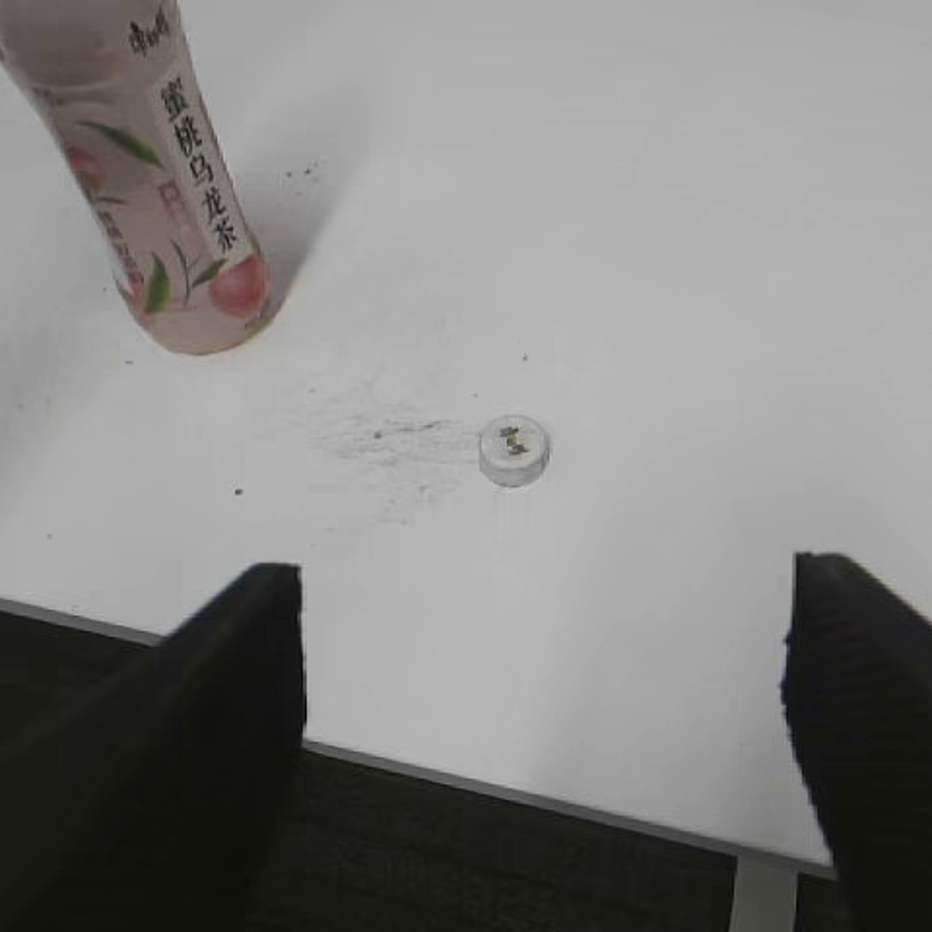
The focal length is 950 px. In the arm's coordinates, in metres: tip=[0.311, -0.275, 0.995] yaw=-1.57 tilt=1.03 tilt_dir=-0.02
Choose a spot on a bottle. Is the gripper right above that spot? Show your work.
Bottle: at (99, 66)
Where the gripper would land: (510, 907)
Error right in the image ≈ -0.143 m
Error up in the image ≈ 0.236 m
Image right, in the arm's axes = (cos(yaw), sin(yaw)) = (cos(-1.57), sin(-1.57)) = (0.001, -1.000)
Image up, in the arm's axes = (-sin(yaw), cos(yaw)) = (1.000, 0.001)
Move = error right × image right + error up × image up = -0.143 × (0.001, -1.000) + 0.236 × (1.000, 0.001) = (0.236, 0.143) m
Goal = tip + move = (0.311, -0.275) + (0.236, 0.143) = (0.547, -0.132) m
Distance to move = √(0.236² + 0.143²) = 0.276 m
Lined up (within 0.02 m)? 0.276 ≥ 0.02, so no
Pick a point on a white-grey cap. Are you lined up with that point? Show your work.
White-grey cap: at (513, 445)
Where the gripper would land: (510, 907)
Error right in the image ≈ -0.002 m
Error up in the image ≈ 0.169 m
Image right, in the arm's axes = (cos(yaw), sin(yaw)) = (cos(-1.57), sin(-1.57)) = (0.001, -1.000)
Image up, in the arm's axes = (-sin(yaw), cos(yaw)) = (1.000, 0.001)
Move = error right × image right + error up × image up = -0.002 × (0.001, -1.000) + 0.169 × (1.000, 0.001) = (0.169, 0.002) m
Goal = tip + move = (0.311, -0.275) + (0.169, 0.002) = (0.480, -0.273) m
Distance to move = √(0.169² + 0.002²) = 0.169 m
Lined up (within 0.02 m)? 0.169 ≥ 0.02, so no
